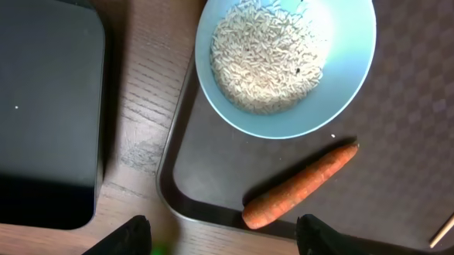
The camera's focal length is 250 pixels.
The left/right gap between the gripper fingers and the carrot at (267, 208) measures 4.5 cm to the right.
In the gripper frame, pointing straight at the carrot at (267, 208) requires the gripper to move down.
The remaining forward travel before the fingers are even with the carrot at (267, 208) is 11.8 cm.
